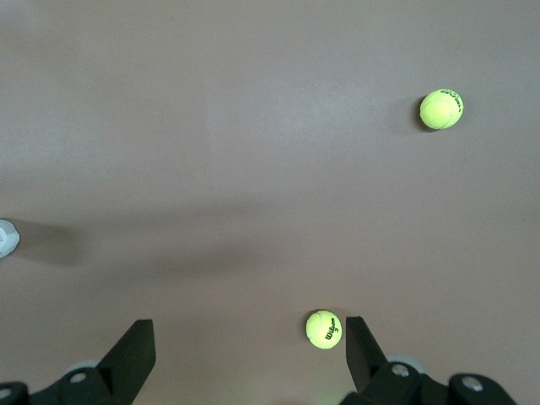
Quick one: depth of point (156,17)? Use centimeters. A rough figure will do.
57 cm, roughly.
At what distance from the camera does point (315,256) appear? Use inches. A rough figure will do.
It's 25 in away.
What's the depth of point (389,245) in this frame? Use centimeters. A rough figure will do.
Estimated at 64 cm.
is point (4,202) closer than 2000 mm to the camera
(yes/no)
yes
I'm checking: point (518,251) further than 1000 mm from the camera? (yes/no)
no
